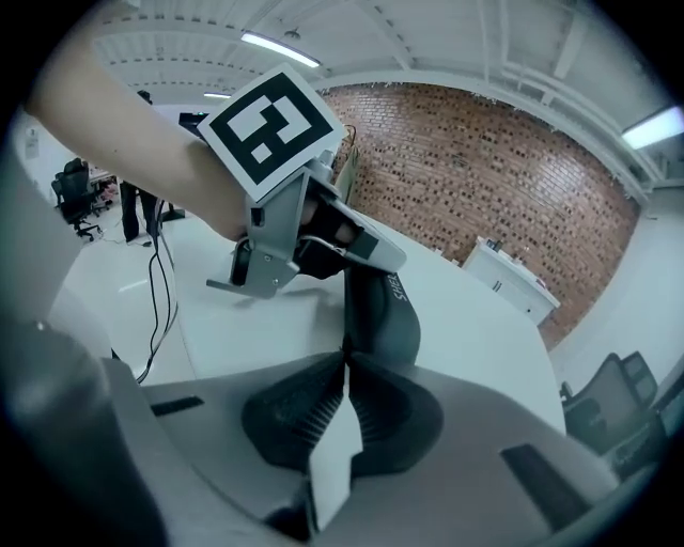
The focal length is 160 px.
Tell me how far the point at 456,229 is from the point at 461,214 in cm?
18.0

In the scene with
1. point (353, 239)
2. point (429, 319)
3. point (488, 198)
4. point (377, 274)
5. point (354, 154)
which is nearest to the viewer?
point (353, 239)

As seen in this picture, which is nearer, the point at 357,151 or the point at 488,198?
the point at 488,198

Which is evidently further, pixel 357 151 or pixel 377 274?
pixel 357 151

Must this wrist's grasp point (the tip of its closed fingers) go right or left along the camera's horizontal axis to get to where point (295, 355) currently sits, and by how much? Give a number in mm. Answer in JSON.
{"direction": "left", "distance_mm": 42}

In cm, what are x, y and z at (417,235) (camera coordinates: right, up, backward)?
(92.1, 50.3, -196.1)

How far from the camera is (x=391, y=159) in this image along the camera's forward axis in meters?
1.833

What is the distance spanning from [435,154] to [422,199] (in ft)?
1.865

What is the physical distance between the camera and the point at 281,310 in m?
0.185

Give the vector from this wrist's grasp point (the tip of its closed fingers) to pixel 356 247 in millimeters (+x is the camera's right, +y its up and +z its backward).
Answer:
(15, 75, -20)

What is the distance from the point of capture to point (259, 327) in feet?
0.518

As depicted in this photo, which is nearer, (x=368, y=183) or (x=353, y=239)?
(x=353, y=239)

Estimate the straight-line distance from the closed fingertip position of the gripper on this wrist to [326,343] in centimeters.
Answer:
6.6

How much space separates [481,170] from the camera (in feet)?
4.129

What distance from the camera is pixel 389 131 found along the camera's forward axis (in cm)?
170.5

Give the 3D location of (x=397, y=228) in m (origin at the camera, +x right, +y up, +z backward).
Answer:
(0.696, 0.633, -2.104)

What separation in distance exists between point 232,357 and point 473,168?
2272mm

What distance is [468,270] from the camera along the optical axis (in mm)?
1328

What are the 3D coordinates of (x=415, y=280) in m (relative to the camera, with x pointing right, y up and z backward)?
(0.144, -0.012, -0.321)

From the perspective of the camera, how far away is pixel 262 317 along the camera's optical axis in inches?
6.62

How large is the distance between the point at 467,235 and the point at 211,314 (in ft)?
7.108

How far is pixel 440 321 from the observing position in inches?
9.28

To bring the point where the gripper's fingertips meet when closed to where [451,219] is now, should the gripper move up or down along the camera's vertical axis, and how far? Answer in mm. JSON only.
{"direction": "up", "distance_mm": 695}

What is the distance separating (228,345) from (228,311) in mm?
44

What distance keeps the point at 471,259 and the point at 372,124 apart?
7.193ft

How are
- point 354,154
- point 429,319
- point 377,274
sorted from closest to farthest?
point 377,274
point 429,319
point 354,154

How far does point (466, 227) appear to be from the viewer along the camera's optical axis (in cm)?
156.3
